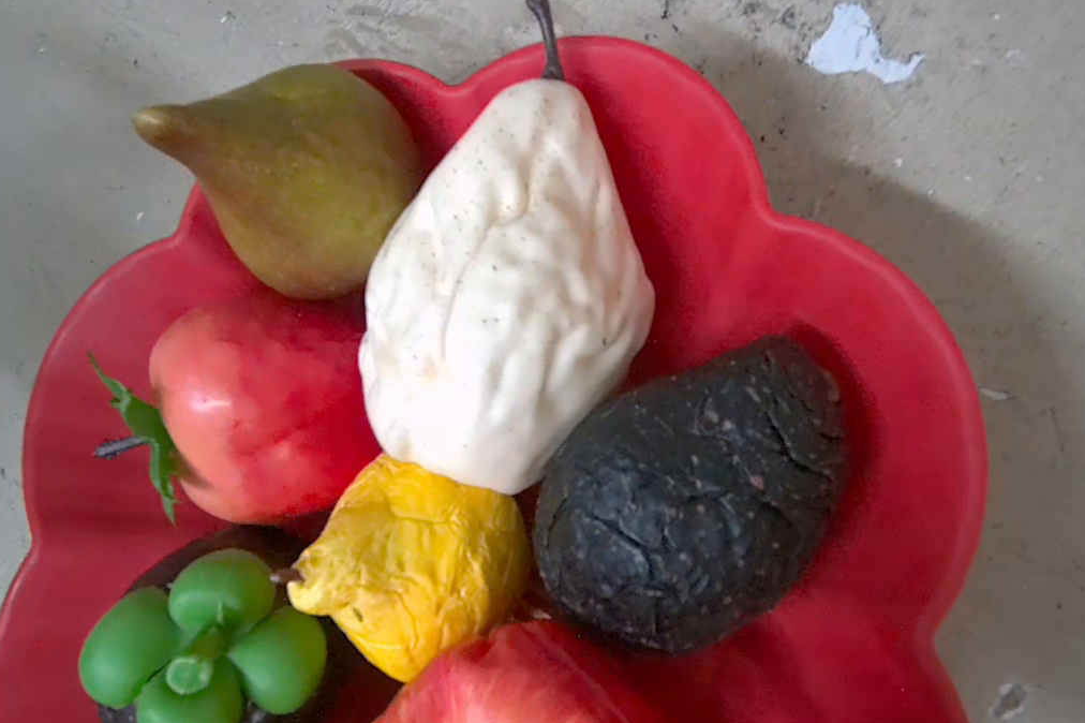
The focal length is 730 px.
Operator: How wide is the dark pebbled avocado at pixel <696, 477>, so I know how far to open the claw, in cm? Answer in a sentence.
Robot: The width across the dark pebbled avocado at pixel <696, 477> works out to 7.1 cm.
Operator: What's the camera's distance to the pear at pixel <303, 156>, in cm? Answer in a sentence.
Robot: The distance between the lens and the pear at pixel <303, 156> is 16.4 cm.
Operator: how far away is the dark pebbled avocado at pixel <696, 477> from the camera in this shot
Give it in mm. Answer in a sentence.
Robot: From where the picture was taken, the dark pebbled avocado at pixel <696, 477> is about 146 mm away.
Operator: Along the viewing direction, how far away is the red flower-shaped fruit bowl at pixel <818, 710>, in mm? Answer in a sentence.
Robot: The red flower-shaped fruit bowl at pixel <818, 710> sits 161 mm from the camera.
